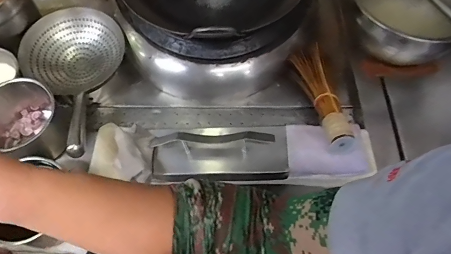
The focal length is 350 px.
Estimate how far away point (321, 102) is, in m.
0.733
